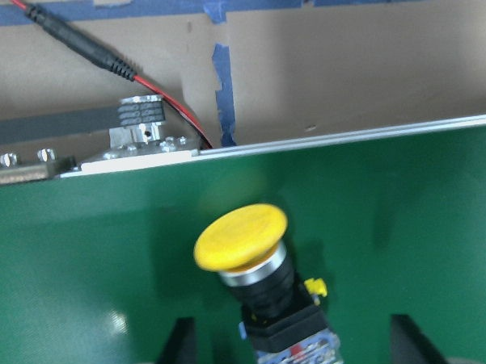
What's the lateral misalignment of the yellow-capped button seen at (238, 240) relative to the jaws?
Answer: About 21 mm to the left.
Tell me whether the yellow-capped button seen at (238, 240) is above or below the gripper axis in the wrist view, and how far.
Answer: 41 mm up relative to the gripper axis.
